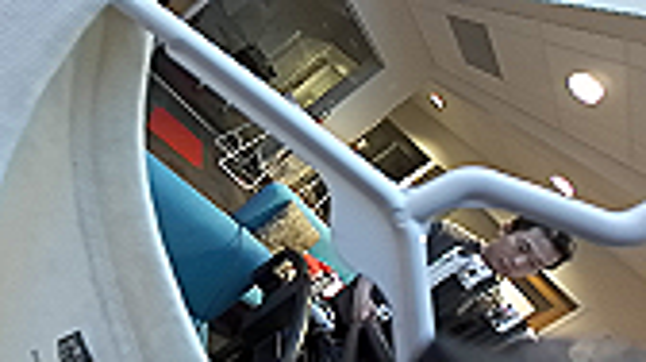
(1) Pixel (x=451, y=121) and pixel (x=251, y=221): which is further from the camera?
Solution: pixel (x=451, y=121)
(2) Estimate depth: pixel (x=209, y=125).
Solution: ~383 cm
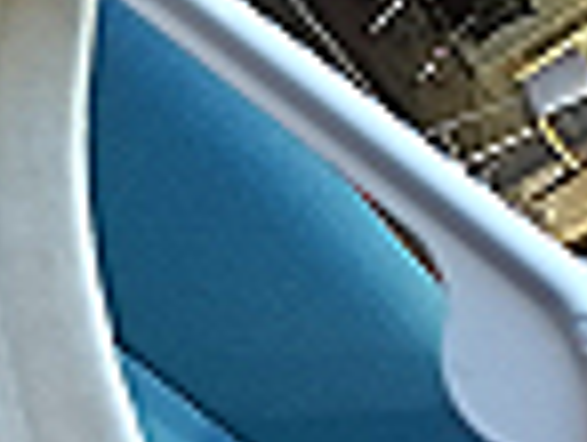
(3) The sofa @ (x=277, y=365) and pixel (x=365, y=68): which is further from the camera?
Solution: pixel (x=365, y=68)
(4) Estimate depth: pixel (x=285, y=164).
Solution: ~84 cm
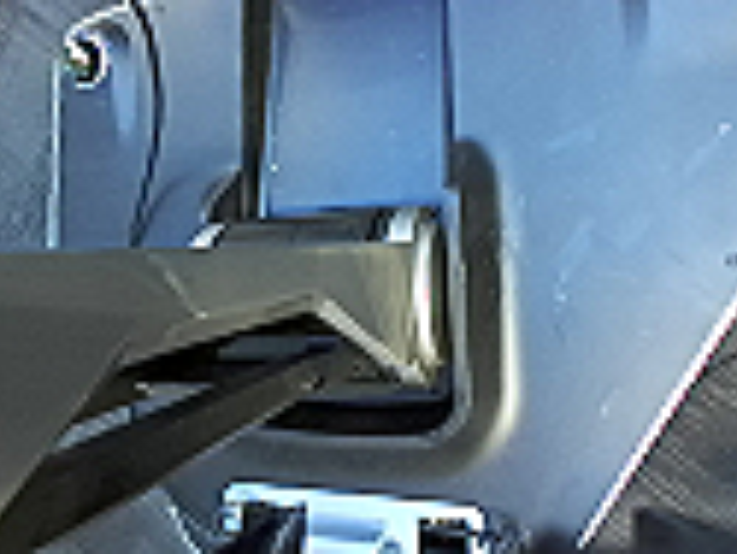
(5) Pixel (x=521, y=527) and pixel (x=274, y=480): which is further from the camera?
Solution: pixel (x=274, y=480)
(6) Estimate depth: pixel (x=563, y=79).
Solution: ~36 cm
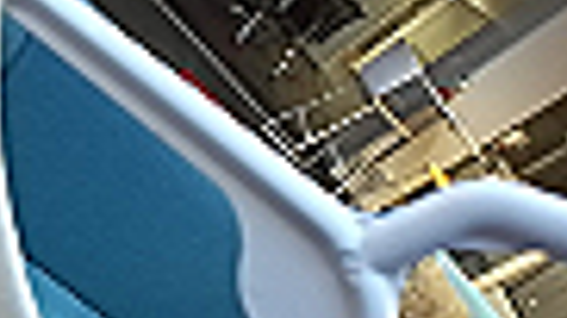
(7) Estimate depth: the blue sofa @ (x=115, y=271).
Solution: ~83 cm
